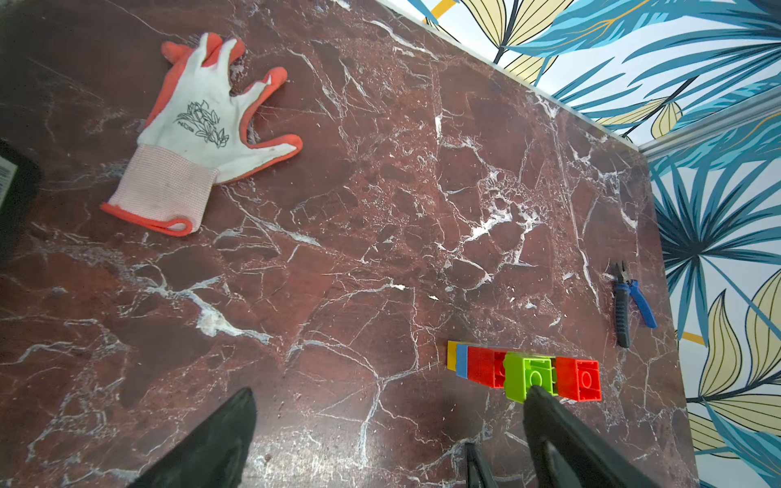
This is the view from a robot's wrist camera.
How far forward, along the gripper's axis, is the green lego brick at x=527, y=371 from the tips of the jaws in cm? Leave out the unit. 9.9
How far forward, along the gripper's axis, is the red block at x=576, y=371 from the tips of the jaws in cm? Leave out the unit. 10.4
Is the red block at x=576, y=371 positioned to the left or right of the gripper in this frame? right
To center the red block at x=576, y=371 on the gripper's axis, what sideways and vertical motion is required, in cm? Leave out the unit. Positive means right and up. 16.3, -11.4
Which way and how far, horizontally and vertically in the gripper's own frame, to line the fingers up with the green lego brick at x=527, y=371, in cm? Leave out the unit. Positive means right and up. 11.7, -10.8
